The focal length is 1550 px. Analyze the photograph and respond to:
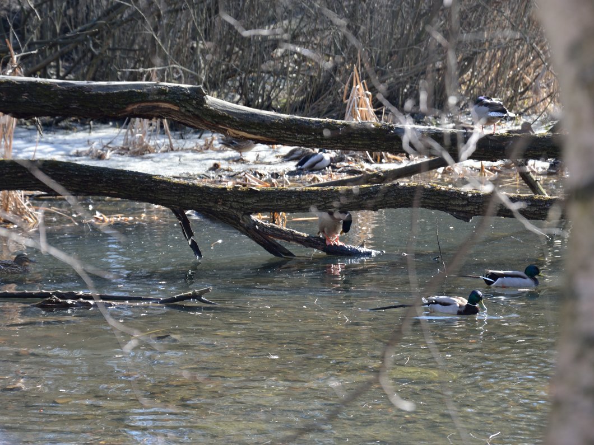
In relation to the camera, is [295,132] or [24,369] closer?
[24,369]

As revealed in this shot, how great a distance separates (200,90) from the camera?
40.7ft

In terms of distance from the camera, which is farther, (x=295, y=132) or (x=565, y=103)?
(x=295, y=132)

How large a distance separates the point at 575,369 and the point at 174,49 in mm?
27768

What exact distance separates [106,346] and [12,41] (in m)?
22.1

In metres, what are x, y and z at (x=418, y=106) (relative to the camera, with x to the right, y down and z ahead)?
(2.56, -2.45, 32.76)

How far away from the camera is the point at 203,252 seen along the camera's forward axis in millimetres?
17040

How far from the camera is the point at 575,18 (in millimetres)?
1862

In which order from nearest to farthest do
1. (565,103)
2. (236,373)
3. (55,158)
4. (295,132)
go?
(565,103) < (236,373) < (295,132) < (55,158)

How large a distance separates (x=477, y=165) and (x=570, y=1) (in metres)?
24.7

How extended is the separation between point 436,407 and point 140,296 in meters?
4.89

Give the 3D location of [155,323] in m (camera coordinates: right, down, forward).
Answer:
(-1.04, 0.75, 11.44)

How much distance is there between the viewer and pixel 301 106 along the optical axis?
31.3 meters

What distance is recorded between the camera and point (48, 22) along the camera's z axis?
30.5m

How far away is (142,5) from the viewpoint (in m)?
29.2

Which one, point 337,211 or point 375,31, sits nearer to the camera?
point 337,211

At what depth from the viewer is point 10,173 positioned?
42.8ft

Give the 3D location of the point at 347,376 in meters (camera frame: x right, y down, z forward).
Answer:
(0.30, 0.90, 9.04)

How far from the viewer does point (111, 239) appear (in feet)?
59.0

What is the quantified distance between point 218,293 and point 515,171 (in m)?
11.5

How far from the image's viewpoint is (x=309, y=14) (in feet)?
98.3

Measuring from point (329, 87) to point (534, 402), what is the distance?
22796 millimetres

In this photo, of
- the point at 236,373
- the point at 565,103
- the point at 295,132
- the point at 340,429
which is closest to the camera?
the point at 565,103
